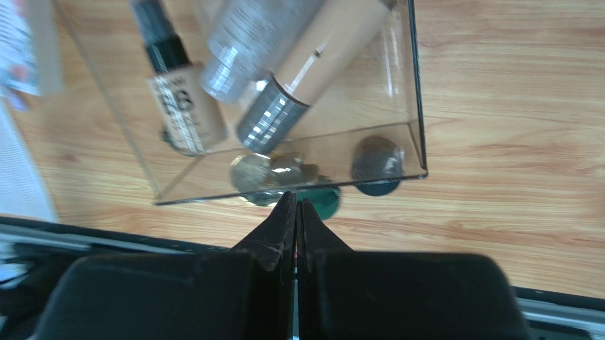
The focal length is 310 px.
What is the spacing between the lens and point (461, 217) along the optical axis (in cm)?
30.9

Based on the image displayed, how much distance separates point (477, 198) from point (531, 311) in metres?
0.162

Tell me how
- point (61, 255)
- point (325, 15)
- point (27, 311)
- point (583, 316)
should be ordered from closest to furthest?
point (325, 15) → point (583, 316) → point (27, 311) → point (61, 255)

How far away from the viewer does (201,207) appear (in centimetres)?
37.5

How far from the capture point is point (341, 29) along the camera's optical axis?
0.521 ft

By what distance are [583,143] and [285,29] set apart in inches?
10.51

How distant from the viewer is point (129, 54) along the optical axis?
29.8cm

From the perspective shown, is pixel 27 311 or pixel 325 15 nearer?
pixel 325 15

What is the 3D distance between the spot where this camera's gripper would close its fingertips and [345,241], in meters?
0.222

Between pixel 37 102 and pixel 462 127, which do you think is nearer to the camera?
pixel 462 127

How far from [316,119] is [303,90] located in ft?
0.396

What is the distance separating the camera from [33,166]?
402 millimetres

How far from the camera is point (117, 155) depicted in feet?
1.191

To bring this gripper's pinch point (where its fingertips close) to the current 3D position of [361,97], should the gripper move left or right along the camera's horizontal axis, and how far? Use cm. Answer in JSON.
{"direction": "right", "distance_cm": 5.7}

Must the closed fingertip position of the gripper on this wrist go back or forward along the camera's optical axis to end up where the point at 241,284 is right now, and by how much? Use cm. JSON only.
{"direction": "back", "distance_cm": 11.3}

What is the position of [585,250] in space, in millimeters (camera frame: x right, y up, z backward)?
(283, -81, -297)

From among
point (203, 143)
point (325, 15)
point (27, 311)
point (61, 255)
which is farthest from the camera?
point (61, 255)

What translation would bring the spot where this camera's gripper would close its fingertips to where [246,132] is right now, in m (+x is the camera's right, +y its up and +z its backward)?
(-0.032, 0.040, -0.042)

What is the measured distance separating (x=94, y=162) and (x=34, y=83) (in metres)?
0.108

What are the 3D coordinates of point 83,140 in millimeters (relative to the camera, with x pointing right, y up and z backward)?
(-258, 34, -363)

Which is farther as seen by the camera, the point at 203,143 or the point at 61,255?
the point at 61,255

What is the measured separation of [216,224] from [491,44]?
0.337 meters

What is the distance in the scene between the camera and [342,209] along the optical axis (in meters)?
0.333

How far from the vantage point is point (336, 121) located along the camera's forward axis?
28.8 centimetres

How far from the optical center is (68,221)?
44.3 cm

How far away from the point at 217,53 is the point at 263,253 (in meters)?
0.131

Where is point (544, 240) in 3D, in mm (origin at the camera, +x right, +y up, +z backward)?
(246, -72, -301)
